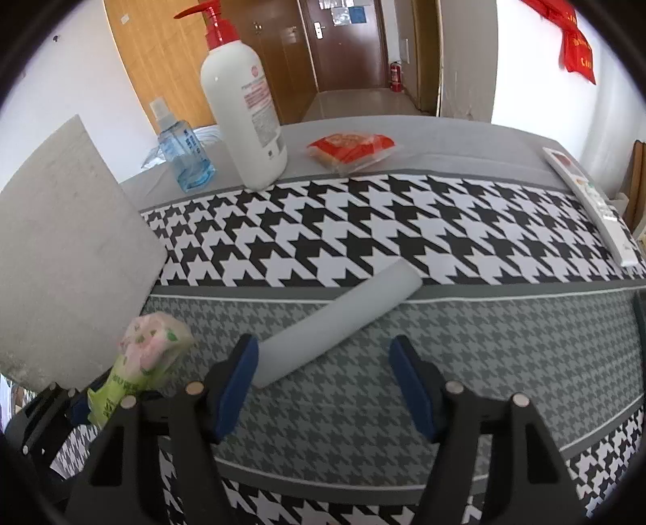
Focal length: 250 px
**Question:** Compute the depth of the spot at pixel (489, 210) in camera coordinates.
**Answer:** ~15.4 cm

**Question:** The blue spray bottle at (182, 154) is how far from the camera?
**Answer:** ~21.1 cm

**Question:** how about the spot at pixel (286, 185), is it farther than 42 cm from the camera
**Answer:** no

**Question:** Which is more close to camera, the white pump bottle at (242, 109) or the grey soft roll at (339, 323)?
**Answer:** the grey soft roll

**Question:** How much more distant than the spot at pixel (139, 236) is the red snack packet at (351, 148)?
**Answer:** ~3.3 cm

